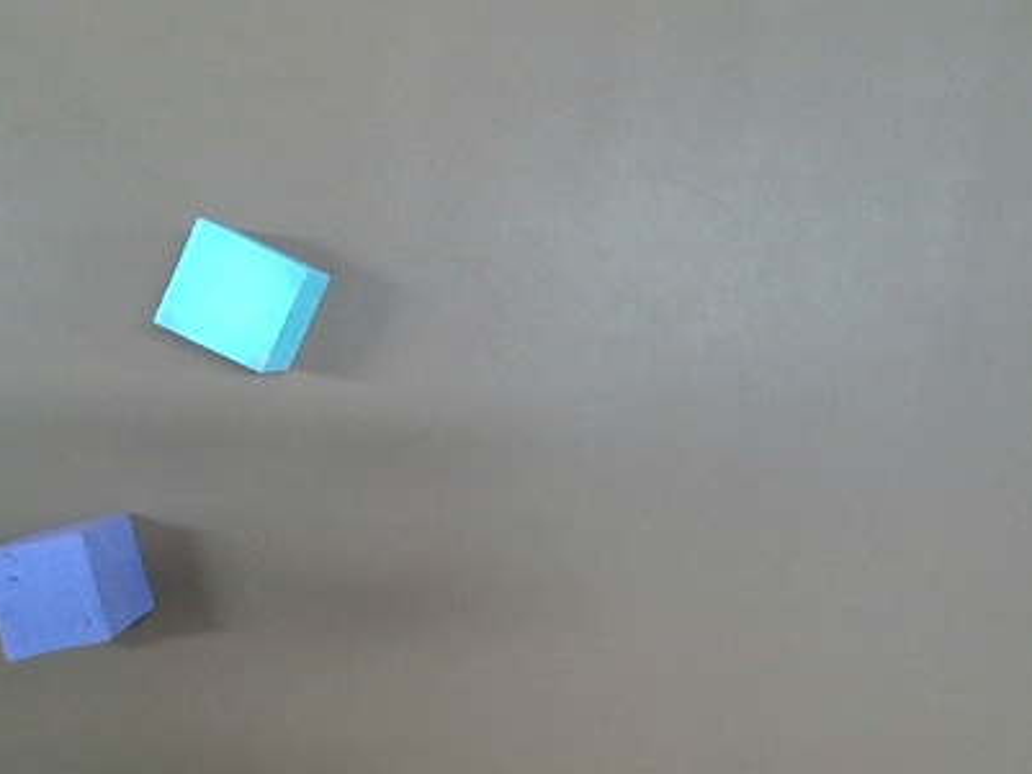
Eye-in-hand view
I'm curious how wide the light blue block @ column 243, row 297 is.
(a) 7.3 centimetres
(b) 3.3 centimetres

a

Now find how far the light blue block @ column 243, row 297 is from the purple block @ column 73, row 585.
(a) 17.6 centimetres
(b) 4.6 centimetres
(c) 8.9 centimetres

a

